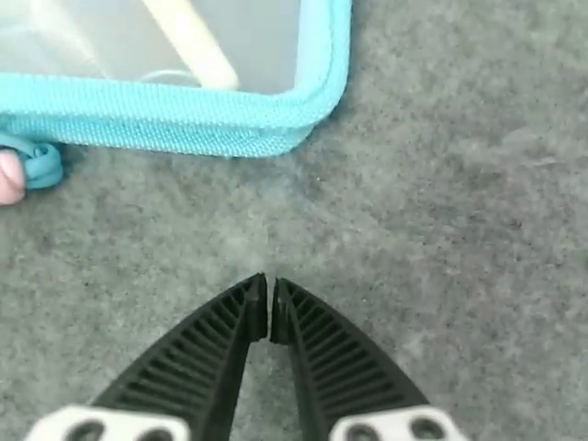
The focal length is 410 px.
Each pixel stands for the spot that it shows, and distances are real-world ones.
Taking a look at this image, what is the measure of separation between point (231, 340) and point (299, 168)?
65 millimetres

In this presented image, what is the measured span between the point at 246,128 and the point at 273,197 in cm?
2.8

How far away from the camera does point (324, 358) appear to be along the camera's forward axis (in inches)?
3.69

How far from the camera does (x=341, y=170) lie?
0.142 metres

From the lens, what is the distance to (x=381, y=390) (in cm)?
8.4

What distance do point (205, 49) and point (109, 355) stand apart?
0.104 m

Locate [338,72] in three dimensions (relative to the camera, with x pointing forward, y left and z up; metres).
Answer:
(0.130, -0.011, 0.047)

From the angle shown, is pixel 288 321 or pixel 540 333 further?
pixel 540 333

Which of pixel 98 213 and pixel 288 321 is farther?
pixel 98 213

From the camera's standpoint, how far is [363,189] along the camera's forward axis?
0.142 meters

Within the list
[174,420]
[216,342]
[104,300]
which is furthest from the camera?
[104,300]

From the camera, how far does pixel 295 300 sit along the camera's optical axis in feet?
0.387

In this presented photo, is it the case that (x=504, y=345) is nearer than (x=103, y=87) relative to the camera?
No

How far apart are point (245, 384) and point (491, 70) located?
0.138 meters

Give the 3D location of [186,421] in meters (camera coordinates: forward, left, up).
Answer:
(0.075, 0.021, -0.036)

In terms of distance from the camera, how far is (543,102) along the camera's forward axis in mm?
150

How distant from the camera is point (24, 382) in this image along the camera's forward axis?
0.422 ft

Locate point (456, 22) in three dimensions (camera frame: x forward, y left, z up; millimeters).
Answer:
(151, -56, 72)

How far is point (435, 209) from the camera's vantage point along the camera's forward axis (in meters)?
0.143

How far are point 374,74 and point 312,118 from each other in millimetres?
38

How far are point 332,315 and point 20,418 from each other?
104 mm

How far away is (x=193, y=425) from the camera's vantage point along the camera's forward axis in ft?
0.243

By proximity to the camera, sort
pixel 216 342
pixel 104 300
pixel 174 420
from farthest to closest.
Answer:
1. pixel 104 300
2. pixel 216 342
3. pixel 174 420
